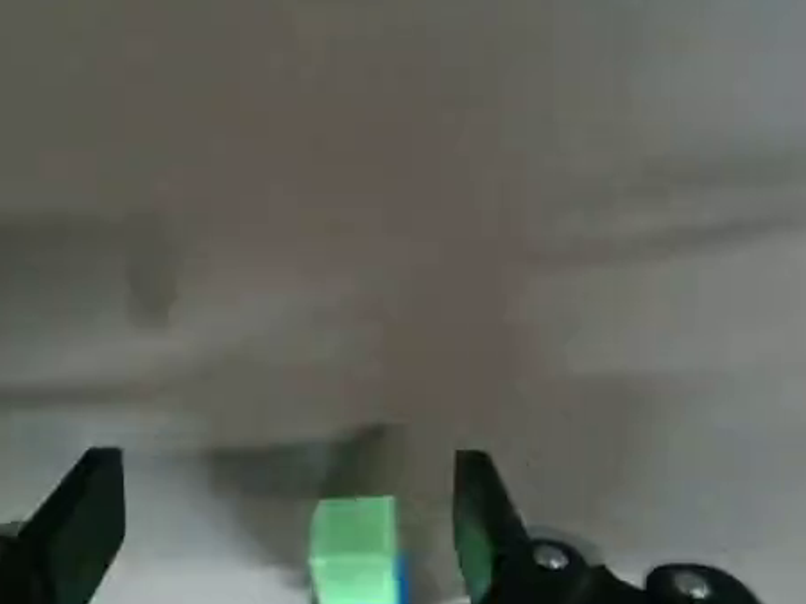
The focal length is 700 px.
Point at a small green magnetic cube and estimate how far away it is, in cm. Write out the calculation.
Position in the image: (355, 527)
Edges: (310, 555), (397, 552)
Size in the image = √((397 - 310)² + (555 - 552)²) = 87 px
Real size ≈ 1.9 cm
Distance = focal length × real size / size in the image = 700 × 1.9 / 87 = 15.3 cm
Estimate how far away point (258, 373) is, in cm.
16.7
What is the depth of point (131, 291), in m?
0.160
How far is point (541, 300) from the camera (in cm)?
15.3
